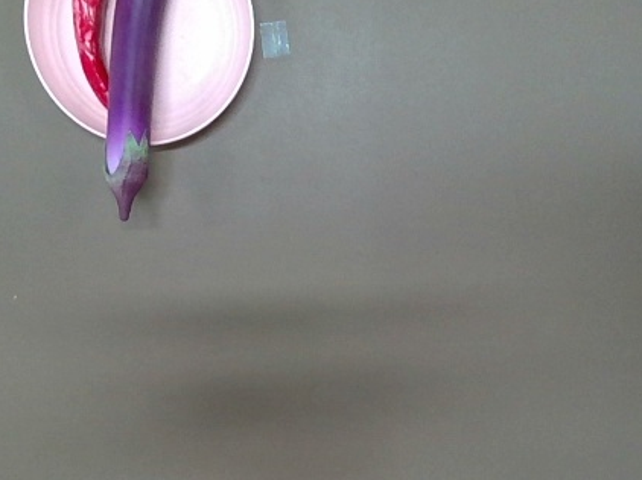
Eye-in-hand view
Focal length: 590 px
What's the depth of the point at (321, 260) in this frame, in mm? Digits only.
571
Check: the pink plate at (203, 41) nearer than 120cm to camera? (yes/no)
Yes.
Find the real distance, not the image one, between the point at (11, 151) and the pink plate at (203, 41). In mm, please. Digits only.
206
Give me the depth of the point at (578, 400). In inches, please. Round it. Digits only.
24
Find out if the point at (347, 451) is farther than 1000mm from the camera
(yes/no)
No.
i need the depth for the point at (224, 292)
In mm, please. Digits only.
569
